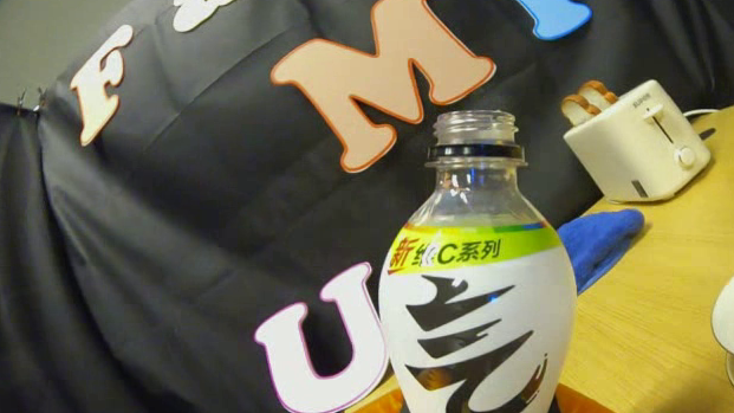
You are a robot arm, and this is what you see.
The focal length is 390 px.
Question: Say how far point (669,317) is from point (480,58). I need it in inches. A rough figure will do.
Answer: ~26 in

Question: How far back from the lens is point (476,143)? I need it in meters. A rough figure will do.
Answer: ~0.10 m

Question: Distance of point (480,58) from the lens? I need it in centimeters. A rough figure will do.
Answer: ~70 cm

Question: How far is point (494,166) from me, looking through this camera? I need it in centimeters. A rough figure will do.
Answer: ~10 cm

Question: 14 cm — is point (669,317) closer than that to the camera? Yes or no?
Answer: No

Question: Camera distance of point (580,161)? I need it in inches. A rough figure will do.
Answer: ~23 in

